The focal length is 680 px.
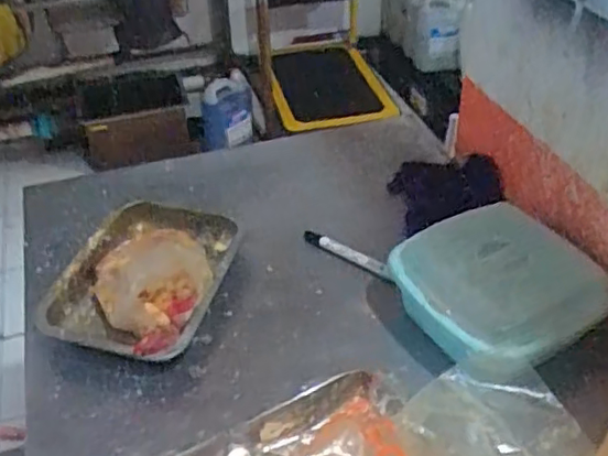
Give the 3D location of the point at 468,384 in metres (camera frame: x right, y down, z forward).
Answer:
(0.163, 0.155, 0.677)

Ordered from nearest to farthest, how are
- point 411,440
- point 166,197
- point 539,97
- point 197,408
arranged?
1. point 411,440
2. point 197,408
3. point 539,97
4. point 166,197

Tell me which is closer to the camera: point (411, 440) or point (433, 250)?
point (411, 440)

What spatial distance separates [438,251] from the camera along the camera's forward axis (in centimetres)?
76.2

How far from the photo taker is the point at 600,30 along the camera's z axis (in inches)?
28.78

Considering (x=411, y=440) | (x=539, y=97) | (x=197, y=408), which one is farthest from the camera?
(x=539, y=97)

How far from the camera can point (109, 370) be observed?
779mm

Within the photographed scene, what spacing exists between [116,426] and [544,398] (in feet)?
1.480

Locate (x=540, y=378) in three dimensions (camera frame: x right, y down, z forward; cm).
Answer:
(23.5, 15.0, 68.3)

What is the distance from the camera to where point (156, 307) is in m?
0.770

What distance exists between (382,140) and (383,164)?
0.193 feet

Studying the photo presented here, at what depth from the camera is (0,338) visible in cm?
197.2

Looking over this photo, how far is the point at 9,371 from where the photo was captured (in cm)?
193.7

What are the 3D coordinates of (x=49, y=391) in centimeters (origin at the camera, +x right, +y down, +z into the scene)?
(-29.1, 18.7, 76.4)

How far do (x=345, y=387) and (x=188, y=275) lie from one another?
0.229 meters

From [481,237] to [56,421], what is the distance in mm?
517

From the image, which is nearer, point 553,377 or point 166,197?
point 553,377

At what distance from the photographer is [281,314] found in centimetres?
86.2

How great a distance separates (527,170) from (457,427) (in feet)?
1.346

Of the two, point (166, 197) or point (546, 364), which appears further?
point (166, 197)

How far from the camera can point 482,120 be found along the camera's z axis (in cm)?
102.0

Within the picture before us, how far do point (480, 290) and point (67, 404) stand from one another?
477 mm

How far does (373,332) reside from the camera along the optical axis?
840 mm
